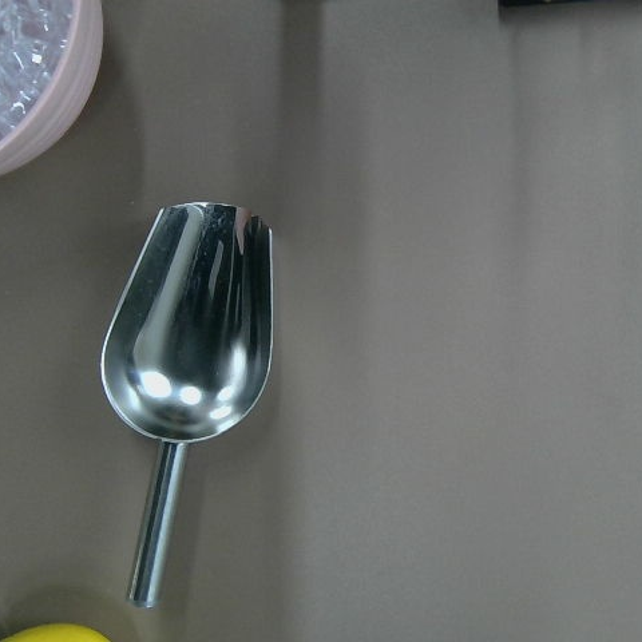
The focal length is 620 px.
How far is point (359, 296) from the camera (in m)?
0.40
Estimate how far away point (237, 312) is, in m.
0.38
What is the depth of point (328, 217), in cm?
39.7
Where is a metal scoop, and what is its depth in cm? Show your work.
Position in the image: (193, 335)
Opposite edges: (100, 371), (233, 425)
Apparent size = sqrt((233 - 100)**2 + (425 - 371)**2) = 144 px
Physical size ~ 8.3 cm
Depth = focal length * physical size / apparent size = 620 * 8.3 / 144 = 35.7 cm
